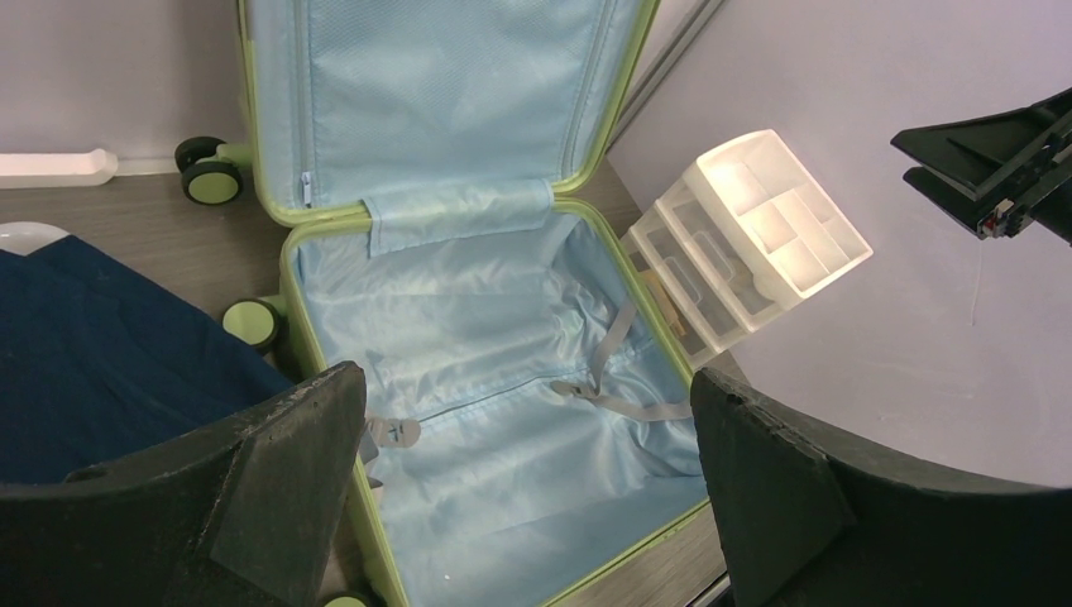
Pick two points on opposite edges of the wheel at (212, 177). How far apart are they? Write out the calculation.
Real size ≈ 4.6 cm
Edge pixels: (212, 161), (212, 204)
Size in pixels = 204 - 161 = 43 px
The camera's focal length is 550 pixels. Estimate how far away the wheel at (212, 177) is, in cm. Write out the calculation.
Distance = focal length · real size / size in pixels = 550 · 4.6 / 43 = 58.8 cm
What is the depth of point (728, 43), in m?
0.861
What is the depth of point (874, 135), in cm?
73.4
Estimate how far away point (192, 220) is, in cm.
61.3
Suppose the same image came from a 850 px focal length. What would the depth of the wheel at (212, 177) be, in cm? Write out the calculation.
Distance = focal length · real size / size in pixels = 850 · 4.6 / 43 = 90.9 cm
